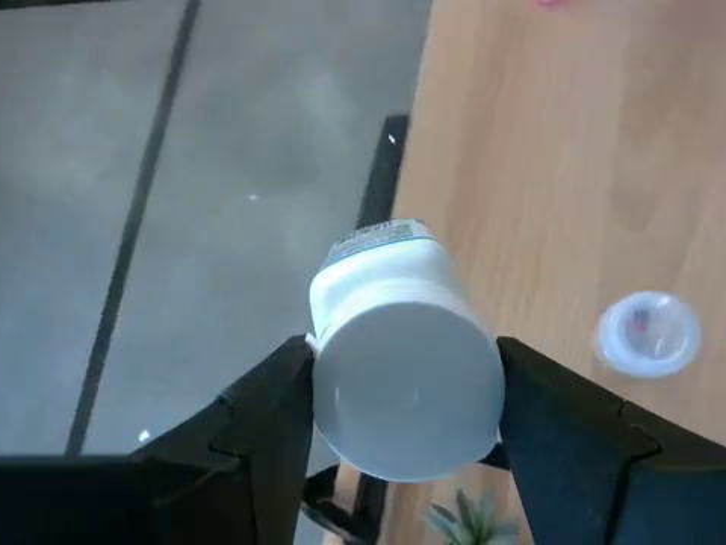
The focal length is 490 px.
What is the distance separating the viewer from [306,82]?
5.138 feet

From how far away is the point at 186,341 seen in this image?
1.55 metres

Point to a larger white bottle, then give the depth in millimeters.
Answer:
(401, 371), 89 millimeters

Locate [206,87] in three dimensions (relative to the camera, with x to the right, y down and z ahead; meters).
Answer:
(-0.549, -0.649, 1.722)

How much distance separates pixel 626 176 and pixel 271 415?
0.24 m

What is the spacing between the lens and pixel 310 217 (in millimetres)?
1468

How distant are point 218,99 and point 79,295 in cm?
86.4

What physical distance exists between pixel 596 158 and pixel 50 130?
2290 mm

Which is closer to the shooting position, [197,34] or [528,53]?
[528,53]

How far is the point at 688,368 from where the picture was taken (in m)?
0.22

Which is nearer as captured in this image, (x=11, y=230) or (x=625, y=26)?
(x=625, y=26)

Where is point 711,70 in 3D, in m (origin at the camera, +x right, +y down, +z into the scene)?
(0.174, -0.101, 0.241)

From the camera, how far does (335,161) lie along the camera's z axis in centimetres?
147.1

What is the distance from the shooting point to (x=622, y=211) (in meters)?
0.25

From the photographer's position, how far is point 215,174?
64.23 inches

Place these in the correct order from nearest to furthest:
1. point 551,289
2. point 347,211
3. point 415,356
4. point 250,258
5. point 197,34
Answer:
point 415,356, point 551,289, point 347,211, point 250,258, point 197,34

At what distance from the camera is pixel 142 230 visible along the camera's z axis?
170.8cm

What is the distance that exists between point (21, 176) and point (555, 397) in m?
2.44
